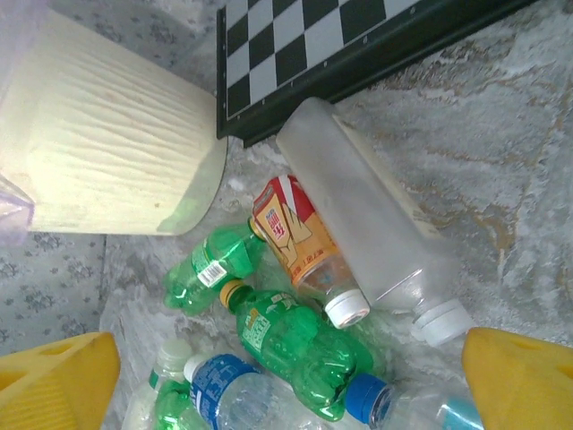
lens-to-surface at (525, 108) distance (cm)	22.5
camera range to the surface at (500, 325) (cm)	21.9
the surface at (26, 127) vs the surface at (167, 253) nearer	surface at (26, 127)
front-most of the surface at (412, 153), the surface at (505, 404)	surface at (505, 404)
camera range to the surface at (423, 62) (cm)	28.0
